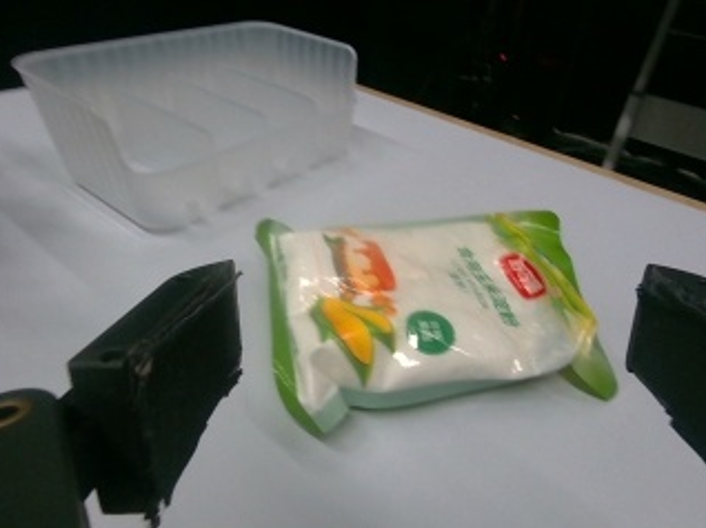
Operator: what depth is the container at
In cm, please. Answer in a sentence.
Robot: Looking through the camera, the container is about 41.5 centimeters away.
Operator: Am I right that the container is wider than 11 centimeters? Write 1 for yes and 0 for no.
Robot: 1
